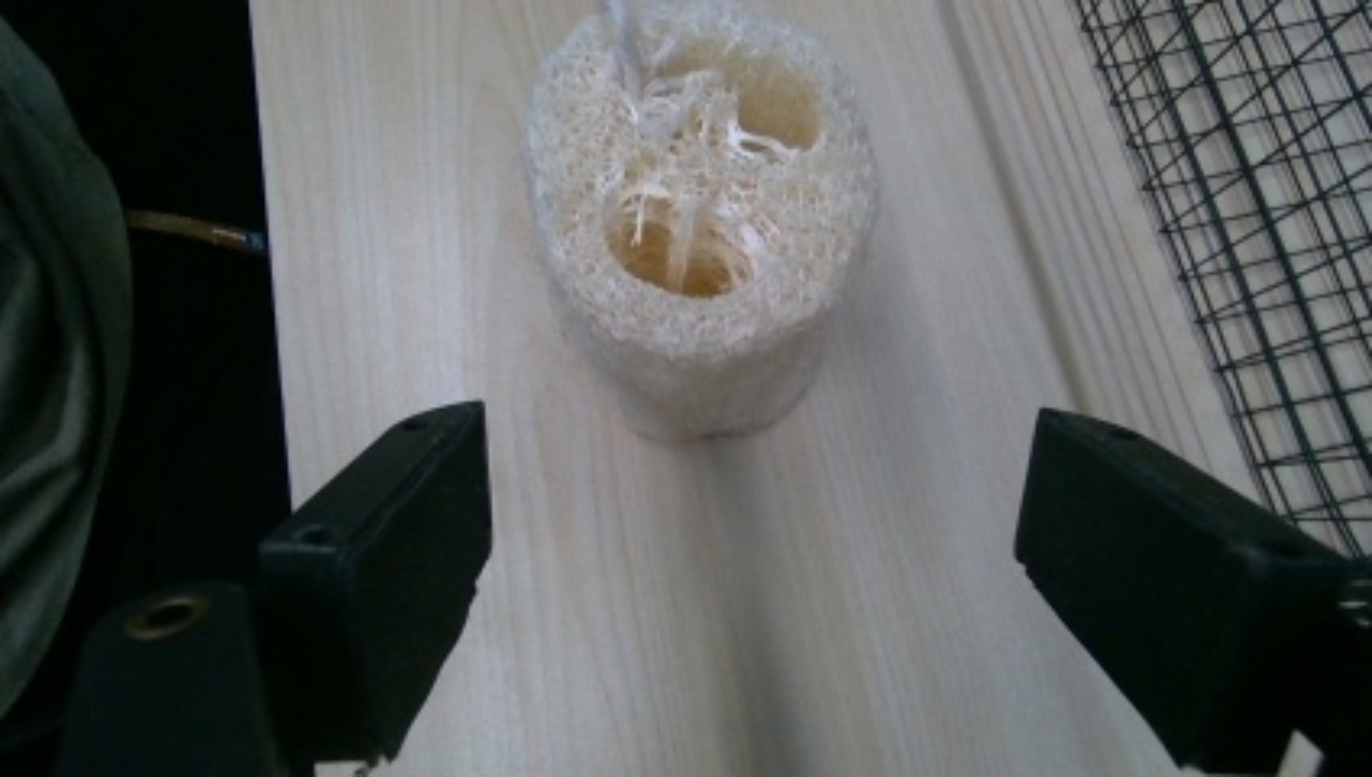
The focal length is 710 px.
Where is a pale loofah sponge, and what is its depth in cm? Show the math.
Location: (703, 173)
Opposite edges: (541, 241), (875, 195)
Size in pixels = √((875 - 541)² + (241 - 195)²) = 337 px
Actual size ≈ 5.5 cm
Distance from the camera = focal length · actual size / size in pixels = 710 · 5.5 / 337 = 11.6 cm
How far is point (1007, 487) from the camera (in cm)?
18.0
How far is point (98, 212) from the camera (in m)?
0.286
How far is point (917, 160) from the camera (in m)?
0.200
